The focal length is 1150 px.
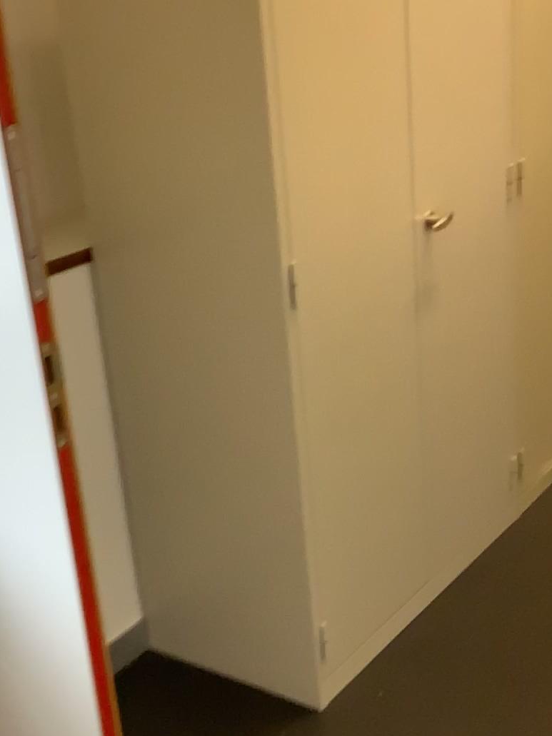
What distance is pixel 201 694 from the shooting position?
2.57 meters

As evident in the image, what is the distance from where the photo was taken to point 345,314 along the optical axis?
2354 millimetres

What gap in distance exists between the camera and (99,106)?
2.25m

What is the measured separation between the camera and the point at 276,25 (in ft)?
6.88

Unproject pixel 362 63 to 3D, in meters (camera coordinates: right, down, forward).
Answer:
(0.17, -0.60, 2.28)

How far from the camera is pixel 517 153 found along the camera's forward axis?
118 inches

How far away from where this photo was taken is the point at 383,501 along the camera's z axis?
260 centimetres

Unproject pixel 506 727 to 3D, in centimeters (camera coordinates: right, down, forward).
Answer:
(48, 74, 239)

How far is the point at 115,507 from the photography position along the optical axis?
259 centimetres

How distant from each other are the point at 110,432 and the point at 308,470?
1.61 feet

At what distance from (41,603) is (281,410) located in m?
0.75

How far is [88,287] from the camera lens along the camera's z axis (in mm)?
2439

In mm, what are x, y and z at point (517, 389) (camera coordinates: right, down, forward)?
(664, 59, 3192)

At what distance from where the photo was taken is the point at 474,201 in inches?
111
